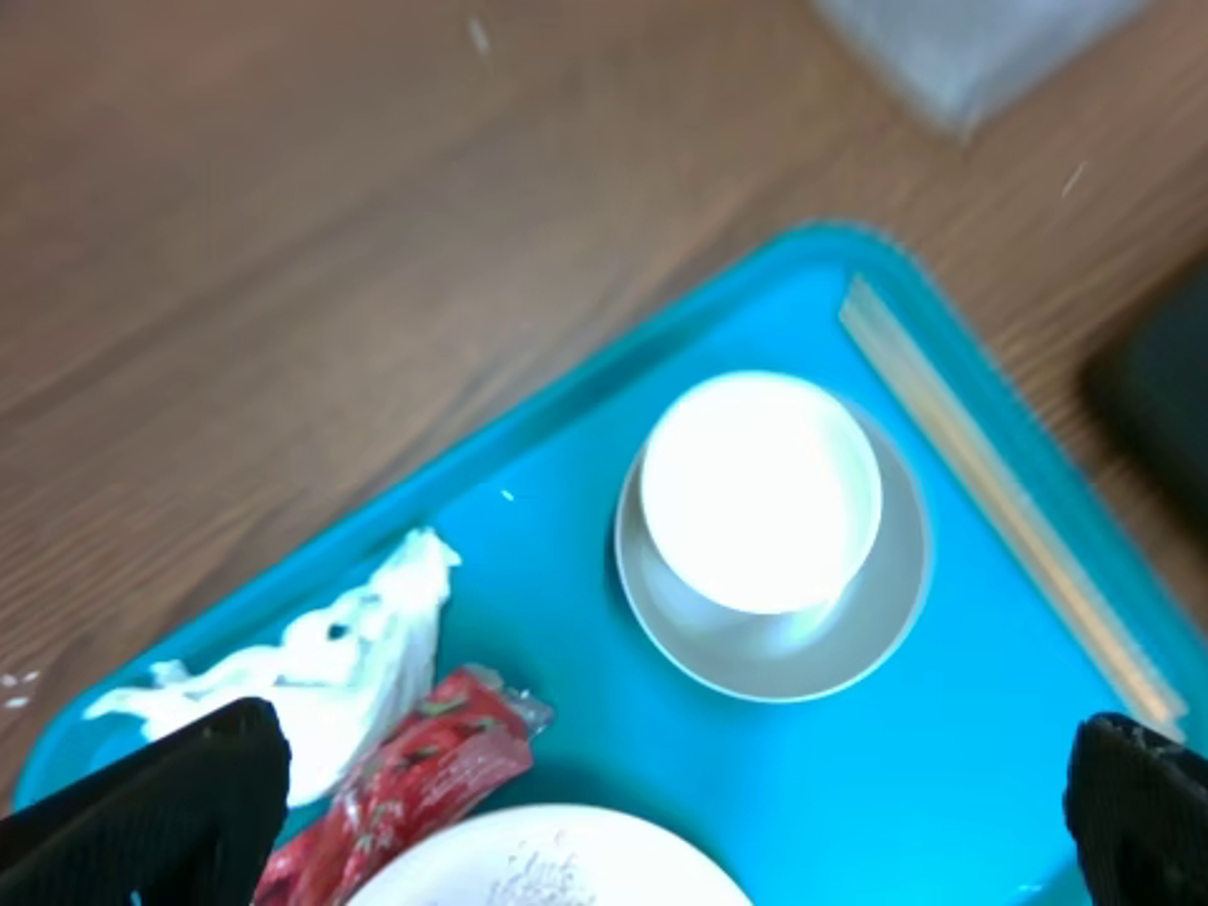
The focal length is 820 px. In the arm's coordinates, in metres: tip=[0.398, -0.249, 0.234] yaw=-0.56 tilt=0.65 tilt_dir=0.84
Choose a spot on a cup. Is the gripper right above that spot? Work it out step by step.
Cup: at (761, 474)
Spot straight below the gripper: (599, 647)
Offset right in the picture ≈ 0.047 m
Offset up in the picture ≈ 0.059 m
Picture right, in the arm's axes = (cos(yaw), sin(yaw)) = (cos(-0.56), sin(-0.56)) = (0.847, -0.531)
Picture up, in the arm's axes = (-sin(yaw), cos(yaw)) = (0.531, 0.847)
Move = offset right × picture right + offset up × picture up = 0.047 × (0.847, -0.531) + 0.059 × (0.531, 0.847) = (0.071, 0.025) m
Goal = tip + move = (0.398, -0.249) + (0.071, 0.025) = (0.469, -0.224) m
Distance to move = √(0.071² + 0.025²) = 0.075 m
Lined up (within 0.02 m)? 0.075 ≥ 0.02, so no
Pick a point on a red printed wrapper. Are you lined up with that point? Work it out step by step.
Red printed wrapper: at (454, 753)
Spot straight below the gripper: (599, 647)
Offset right in the picture ≈ -0.051 m
Offset up in the picture ≈ -0.037 m
Picture right, in the arm's axes = (cos(yaw), sin(yaw)) = (cos(-0.56), sin(-0.56)) = (0.847, -0.531)
Picture up, in the arm's axes = (-sin(yaw), cos(yaw)) = (0.531, 0.847)
Move = offset right × picture right + offset up × picture up = -0.051 × (0.847, -0.531) + (-0.037) × (0.531, 0.847) = (-0.063, -0.004) m
Goal = tip + move = (0.398, -0.249) + (-0.063, -0.004) = (0.335, -0.253) m
Distance to move = √((-0.063)² + (-0.004)²) = 0.063 m
Lined up (within 0.02 m)? 0.063 ≥ 0.02, so no
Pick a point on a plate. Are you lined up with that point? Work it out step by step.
Plate: at (537, 854)
Spot straight below the gripper: (599, 647)
Offset right in the picture ≈ -0.021 m
Offset up in the picture ≈ -0.076 m
Picture right, in the arm's axes = (cos(yaw), sin(yaw)) = (cos(-0.56), sin(-0.56)) = (0.847, -0.531)
Picture up, in the arm's axes = (-sin(yaw), cos(yaw)) = (0.531, 0.847)
Move = offset right × picture right + offset up × picture up = -0.021 × (0.847, -0.531) + (-0.076) × (0.531, 0.847) = (-0.058, -0.053) m
Goal = tip + move = (0.398, -0.249) + (-0.058, -0.053) = (0.340, -0.302) m
Distance to move = √((-0.058)² + (-0.053)²) = 0.079 m
Lined up (within 0.02 m)? 0.079 ≥ 0.02, so no
